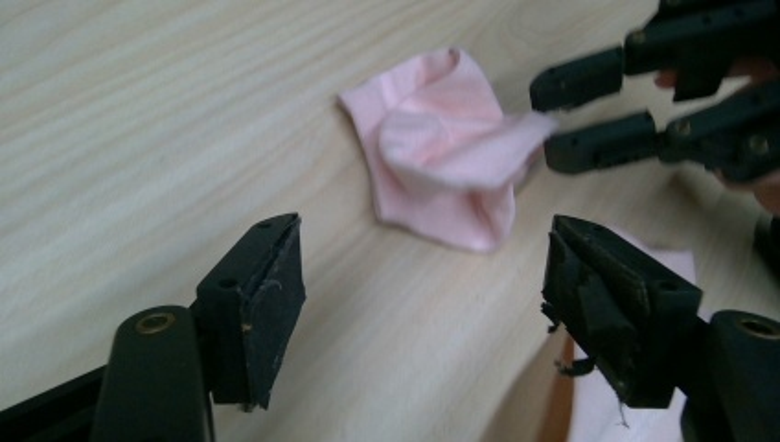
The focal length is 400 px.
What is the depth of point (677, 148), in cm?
14.7
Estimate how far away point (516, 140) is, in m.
0.159
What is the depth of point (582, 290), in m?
0.082
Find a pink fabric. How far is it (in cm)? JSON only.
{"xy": [447, 151], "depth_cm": 16.6}
